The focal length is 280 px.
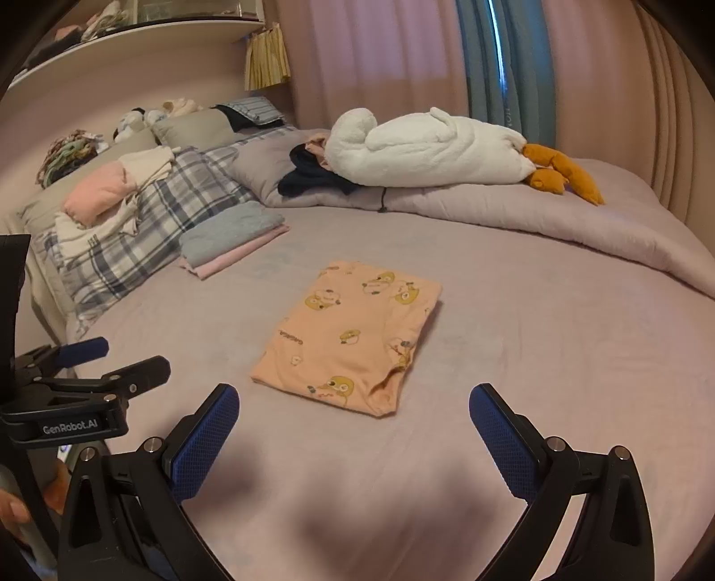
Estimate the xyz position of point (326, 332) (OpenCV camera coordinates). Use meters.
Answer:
(-0.033, 0.028, 0.315)

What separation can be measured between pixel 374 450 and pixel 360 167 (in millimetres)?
554

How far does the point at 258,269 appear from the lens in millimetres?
511

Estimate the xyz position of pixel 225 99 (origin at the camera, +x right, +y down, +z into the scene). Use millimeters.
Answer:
(-680, -1086, 1021)

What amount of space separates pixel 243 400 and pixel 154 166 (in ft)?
2.599

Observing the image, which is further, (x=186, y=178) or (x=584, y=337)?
(x=186, y=178)

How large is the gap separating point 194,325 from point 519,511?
48.9 cm

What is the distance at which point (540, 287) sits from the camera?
1.178 ft

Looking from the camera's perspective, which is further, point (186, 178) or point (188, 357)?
point (186, 178)

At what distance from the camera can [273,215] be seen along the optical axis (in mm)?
603

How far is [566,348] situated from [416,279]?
0.215m

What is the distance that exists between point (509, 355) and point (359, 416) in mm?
179

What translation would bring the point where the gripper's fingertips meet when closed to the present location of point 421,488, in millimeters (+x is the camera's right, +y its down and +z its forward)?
(53, 110, 57)

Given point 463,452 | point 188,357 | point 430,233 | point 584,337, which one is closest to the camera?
point 463,452

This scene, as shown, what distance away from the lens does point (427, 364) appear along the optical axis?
11.35 inches

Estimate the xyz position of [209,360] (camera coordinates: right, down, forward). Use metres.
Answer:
(-0.196, 0.071, 0.333)

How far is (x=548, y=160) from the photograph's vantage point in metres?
0.521

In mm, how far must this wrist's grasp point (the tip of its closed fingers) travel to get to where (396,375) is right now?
137

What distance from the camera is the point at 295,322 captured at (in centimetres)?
32.9

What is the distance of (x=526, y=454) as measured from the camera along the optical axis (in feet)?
0.198

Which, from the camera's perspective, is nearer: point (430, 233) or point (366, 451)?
point (366, 451)

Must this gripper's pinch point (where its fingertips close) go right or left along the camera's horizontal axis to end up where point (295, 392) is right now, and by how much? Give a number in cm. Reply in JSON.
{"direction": "left", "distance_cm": 6.3}

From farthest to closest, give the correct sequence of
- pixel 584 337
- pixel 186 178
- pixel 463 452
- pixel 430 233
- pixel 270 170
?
pixel 270 170 > pixel 186 178 > pixel 430 233 > pixel 584 337 > pixel 463 452

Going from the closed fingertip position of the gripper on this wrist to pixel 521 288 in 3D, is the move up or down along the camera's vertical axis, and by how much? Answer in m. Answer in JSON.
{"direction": "up", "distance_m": 0.065}

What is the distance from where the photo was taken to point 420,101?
1.000 metres

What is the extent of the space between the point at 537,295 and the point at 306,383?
1.116ft

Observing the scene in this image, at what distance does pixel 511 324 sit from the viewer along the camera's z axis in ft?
1.027
